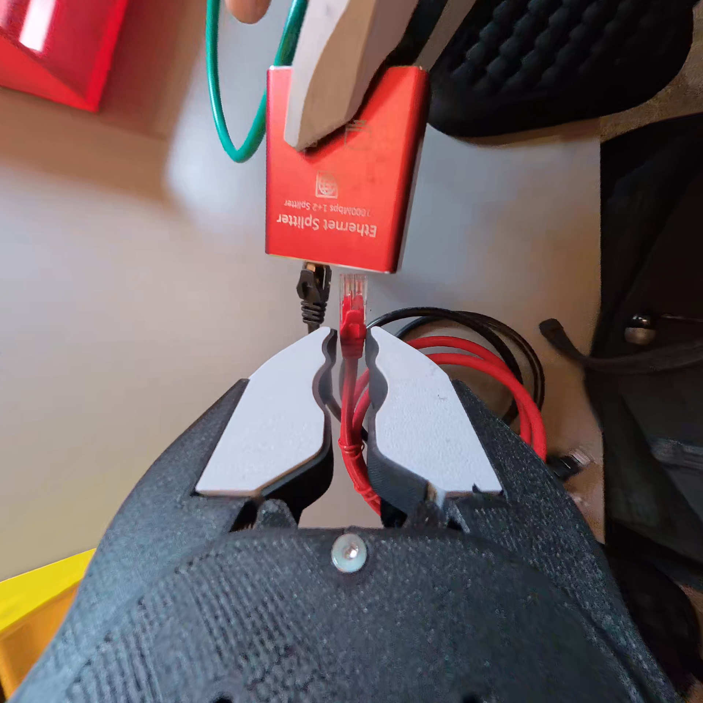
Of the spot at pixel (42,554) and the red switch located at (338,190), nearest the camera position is the red switch located at (338,190).
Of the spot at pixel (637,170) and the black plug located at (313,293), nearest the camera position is the black plug located at (313,293).
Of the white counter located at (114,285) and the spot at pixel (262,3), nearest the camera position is the spot at pixel (262,3).
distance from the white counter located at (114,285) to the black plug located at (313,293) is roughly 17.4 cm
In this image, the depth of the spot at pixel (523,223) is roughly 20.5 cm.
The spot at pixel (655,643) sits 18.5 cm from the camera.
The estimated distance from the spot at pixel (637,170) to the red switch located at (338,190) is 23.7 cm.
